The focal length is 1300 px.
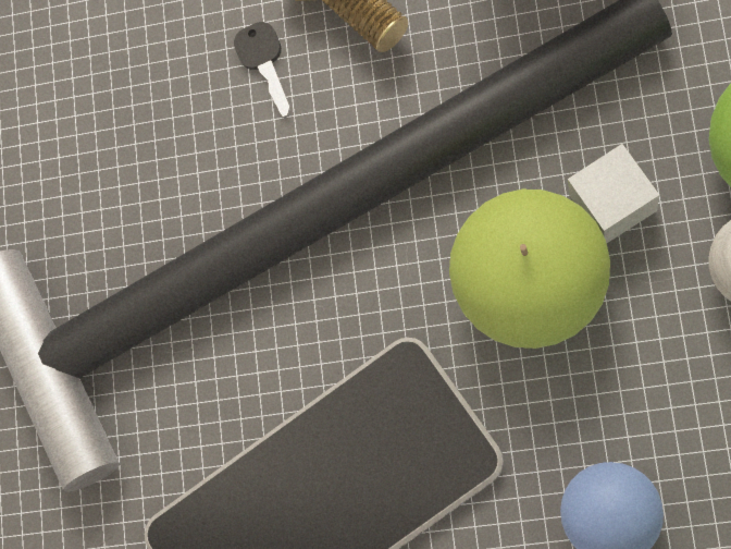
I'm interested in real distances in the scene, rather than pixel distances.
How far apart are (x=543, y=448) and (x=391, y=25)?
0.194 m

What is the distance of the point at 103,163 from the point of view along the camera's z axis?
60.8cm

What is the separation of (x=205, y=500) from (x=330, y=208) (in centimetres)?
13.7

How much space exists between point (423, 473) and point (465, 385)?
0.042 meters

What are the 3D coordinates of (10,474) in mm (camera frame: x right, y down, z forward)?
(-162, 91, 586)

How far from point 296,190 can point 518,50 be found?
0.388ft

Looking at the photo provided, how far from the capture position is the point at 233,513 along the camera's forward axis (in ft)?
1.821

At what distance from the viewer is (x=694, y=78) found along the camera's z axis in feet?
1.854

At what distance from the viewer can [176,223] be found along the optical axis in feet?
1.953

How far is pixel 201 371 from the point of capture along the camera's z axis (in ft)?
1.899

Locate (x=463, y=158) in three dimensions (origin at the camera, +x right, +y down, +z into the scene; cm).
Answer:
(4.4, -5.1, 57.7)

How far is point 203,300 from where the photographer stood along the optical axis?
567 mm

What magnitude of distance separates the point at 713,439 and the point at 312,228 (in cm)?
18.8

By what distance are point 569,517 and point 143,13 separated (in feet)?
1.015

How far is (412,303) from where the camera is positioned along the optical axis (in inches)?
22.35

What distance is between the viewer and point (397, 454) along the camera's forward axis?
547 mm

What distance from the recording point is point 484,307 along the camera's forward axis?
0.511 metres

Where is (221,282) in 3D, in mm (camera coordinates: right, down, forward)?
(-63, 4, 564)
